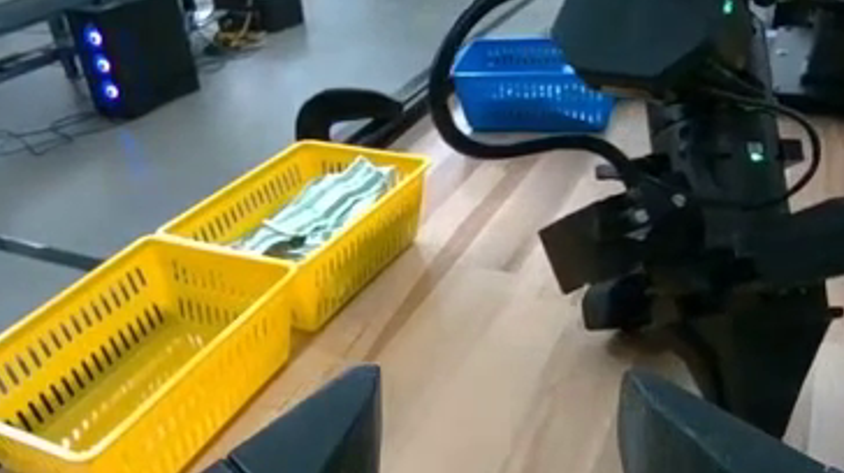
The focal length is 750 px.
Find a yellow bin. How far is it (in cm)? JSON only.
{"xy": [98, 395], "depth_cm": 41.4}
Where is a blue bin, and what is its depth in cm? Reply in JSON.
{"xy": [520, 91], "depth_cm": 66.8}
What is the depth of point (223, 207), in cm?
49.2
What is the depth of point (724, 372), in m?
0.319
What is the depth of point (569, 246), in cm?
31.9
